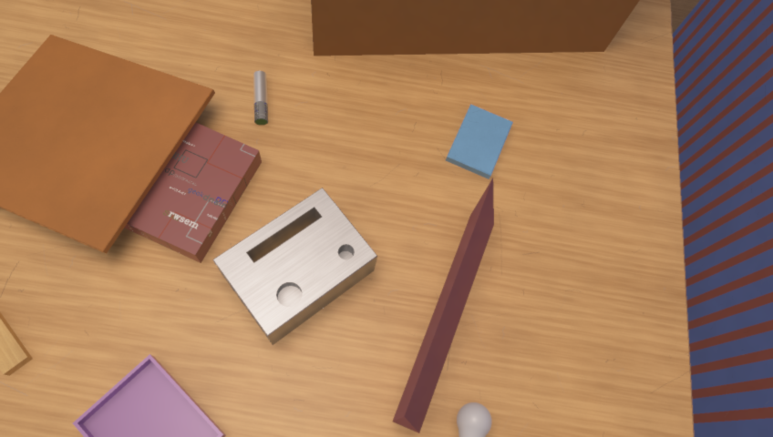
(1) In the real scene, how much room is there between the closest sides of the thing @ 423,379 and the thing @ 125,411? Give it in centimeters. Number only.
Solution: 10.6
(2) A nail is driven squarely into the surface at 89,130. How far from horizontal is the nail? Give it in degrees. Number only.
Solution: 80
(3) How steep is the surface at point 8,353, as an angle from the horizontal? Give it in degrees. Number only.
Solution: 0
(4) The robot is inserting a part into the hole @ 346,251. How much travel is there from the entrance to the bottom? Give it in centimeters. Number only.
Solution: 1.4
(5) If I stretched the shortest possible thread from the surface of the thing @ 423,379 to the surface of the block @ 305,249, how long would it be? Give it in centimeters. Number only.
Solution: 5.0
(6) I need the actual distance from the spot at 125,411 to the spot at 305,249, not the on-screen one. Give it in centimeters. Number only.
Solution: 15.1
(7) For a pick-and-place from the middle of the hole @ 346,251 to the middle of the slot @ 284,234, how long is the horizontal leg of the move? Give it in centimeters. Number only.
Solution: 4.2
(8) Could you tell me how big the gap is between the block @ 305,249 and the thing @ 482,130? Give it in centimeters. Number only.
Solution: 9.9
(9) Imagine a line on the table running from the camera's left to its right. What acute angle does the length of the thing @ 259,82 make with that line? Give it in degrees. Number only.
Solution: 84
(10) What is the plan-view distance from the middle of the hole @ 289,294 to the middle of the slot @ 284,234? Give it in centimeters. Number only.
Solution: 4.1
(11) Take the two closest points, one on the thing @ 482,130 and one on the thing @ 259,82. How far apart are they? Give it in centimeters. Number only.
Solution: 14.0
